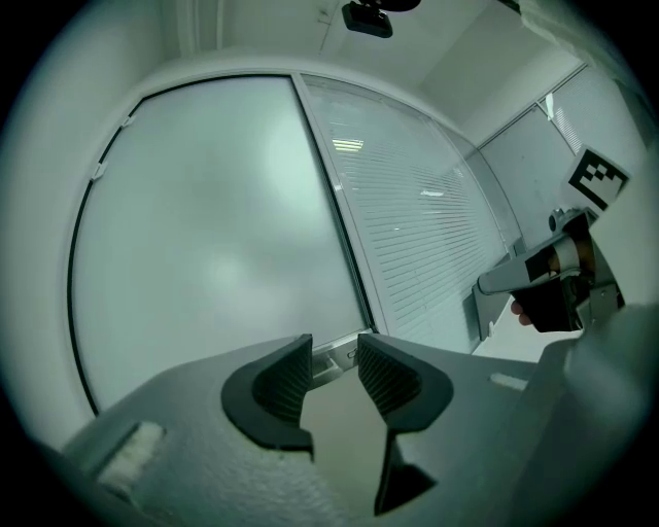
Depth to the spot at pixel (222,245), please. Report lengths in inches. 11.4 in
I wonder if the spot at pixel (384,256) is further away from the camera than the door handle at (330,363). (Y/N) Y
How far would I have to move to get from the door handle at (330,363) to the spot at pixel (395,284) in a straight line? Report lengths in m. 0.263 m
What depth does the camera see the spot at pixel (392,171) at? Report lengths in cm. 52.8 cm
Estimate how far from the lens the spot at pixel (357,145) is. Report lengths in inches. 19.8 in
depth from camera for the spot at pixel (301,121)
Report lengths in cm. 45.5 cm
